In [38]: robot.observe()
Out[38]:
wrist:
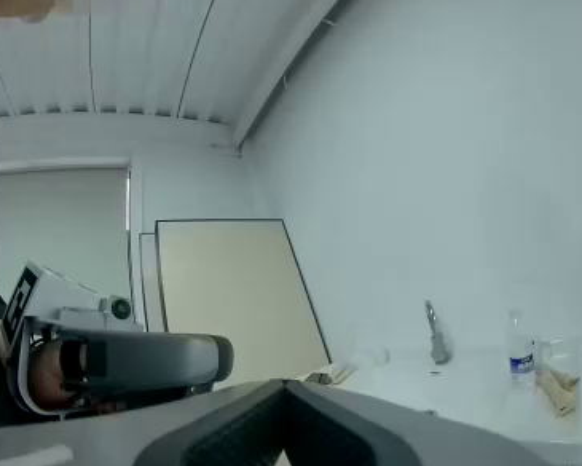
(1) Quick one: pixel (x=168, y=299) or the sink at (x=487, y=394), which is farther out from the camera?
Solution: Pixel (x=168, y=299).
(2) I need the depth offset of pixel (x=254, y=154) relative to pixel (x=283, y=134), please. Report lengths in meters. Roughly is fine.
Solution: 0.4 m behind.
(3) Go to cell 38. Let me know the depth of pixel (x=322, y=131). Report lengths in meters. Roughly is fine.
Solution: 1.5 m.
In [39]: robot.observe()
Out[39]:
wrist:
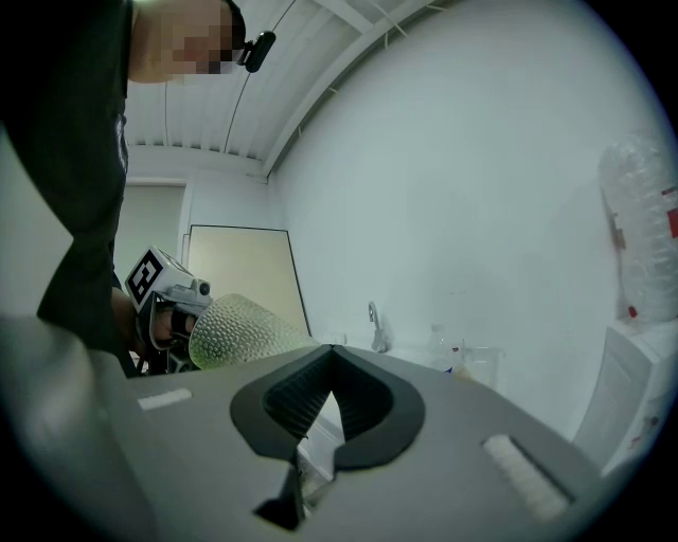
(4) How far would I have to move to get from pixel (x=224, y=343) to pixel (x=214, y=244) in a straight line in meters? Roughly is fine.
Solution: Looks like 1.4 m.
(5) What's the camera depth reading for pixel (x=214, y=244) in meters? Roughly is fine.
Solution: Its depth is about 1.1 m.
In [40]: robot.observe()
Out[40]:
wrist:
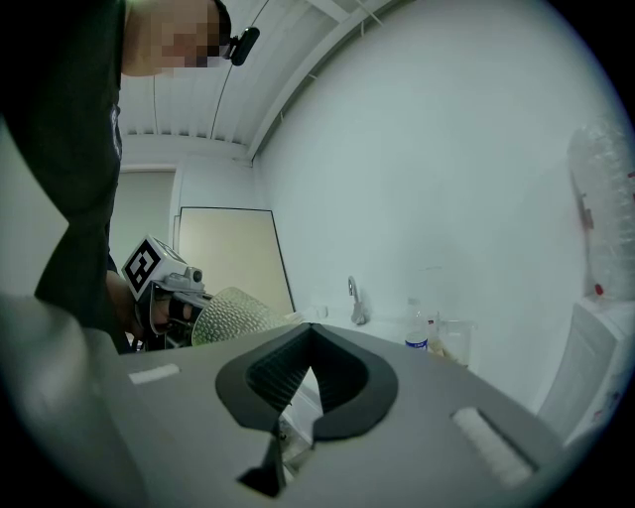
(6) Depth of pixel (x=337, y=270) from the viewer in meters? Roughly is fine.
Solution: Roughly 0.9 m.
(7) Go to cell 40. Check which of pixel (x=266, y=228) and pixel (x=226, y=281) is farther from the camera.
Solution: Pixel (x=266, y=228) lies farther out.
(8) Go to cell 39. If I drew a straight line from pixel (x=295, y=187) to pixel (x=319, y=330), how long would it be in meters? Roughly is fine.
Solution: It's about 1.4 m.
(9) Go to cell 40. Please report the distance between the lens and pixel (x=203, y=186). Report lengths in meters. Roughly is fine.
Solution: I'd say 1.5 m.
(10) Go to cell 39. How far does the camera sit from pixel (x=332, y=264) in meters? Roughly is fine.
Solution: Approximately 1.1 m.
